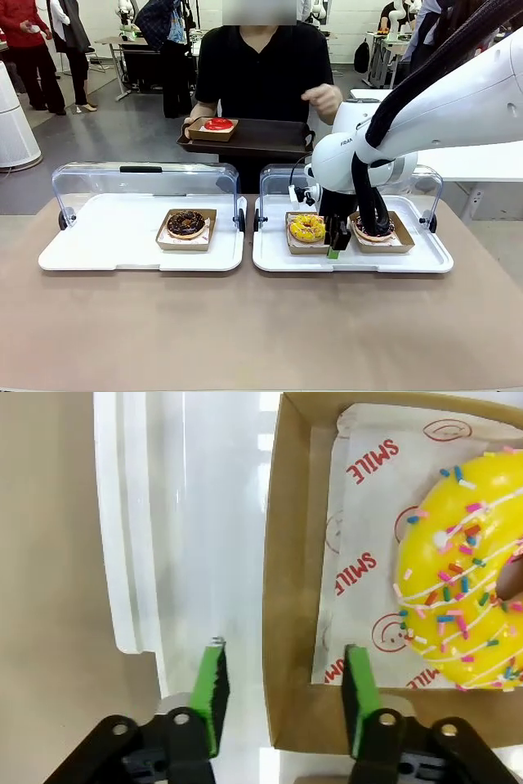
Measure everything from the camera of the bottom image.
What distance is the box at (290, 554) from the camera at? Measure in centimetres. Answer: 13.8 cm
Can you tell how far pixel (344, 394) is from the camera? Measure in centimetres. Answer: 10.8 cm
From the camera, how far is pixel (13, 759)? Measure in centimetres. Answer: 24.0 cm
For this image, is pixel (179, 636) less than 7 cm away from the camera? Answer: no
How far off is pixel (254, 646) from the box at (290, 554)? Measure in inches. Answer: 2.0 in
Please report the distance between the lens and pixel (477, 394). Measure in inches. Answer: 4.9 in
